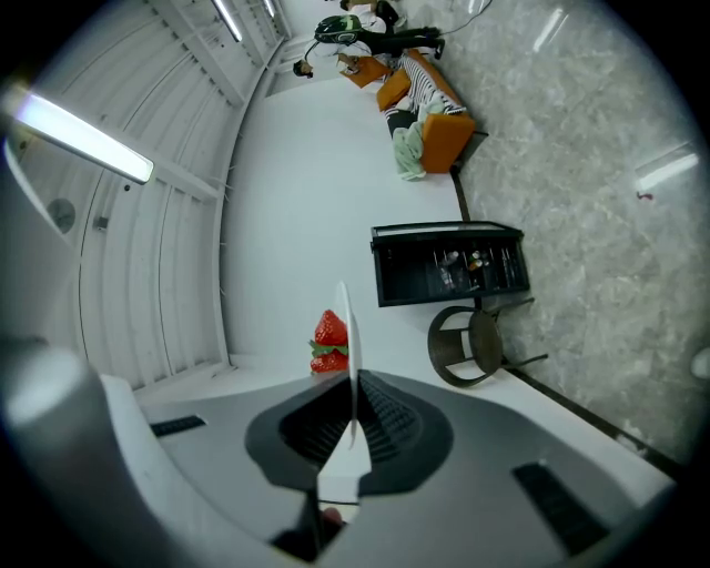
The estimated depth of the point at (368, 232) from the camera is 151.5 centimeters.
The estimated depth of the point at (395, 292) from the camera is 122.9 centimeters.
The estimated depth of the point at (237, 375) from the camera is 135.4 centimeters.
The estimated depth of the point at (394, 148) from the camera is 124.2 centimeters.
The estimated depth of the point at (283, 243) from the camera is 157.6 centimeters.
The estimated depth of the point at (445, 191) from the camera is 147.4 centimeters.
